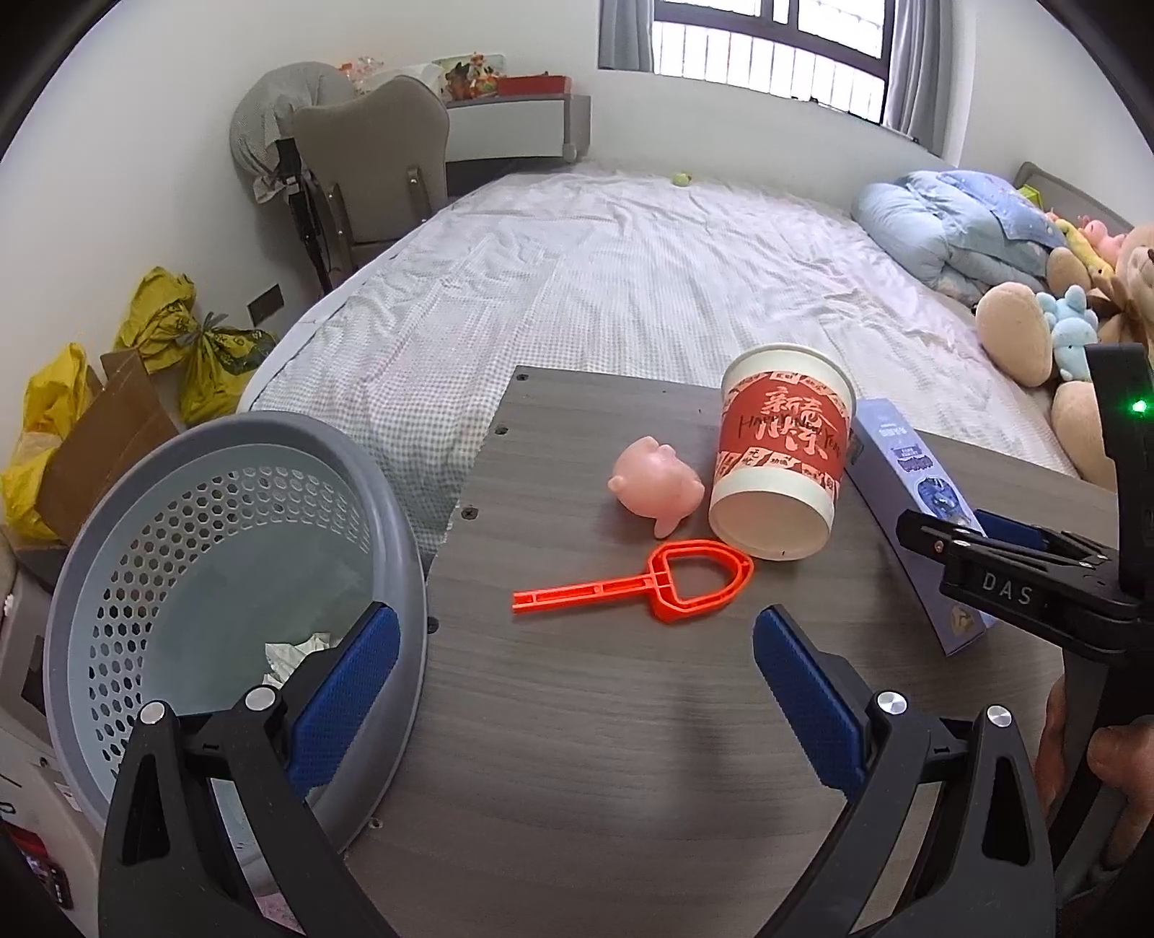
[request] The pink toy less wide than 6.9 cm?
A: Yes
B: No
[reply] A: Yes
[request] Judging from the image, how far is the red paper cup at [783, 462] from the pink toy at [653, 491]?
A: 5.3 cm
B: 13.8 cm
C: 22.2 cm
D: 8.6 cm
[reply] A: 5.3 cm
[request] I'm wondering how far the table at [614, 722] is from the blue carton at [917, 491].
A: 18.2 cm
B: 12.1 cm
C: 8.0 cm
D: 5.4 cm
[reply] A: 18.2 cm
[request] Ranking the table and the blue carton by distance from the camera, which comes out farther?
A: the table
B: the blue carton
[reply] B: the blue carton
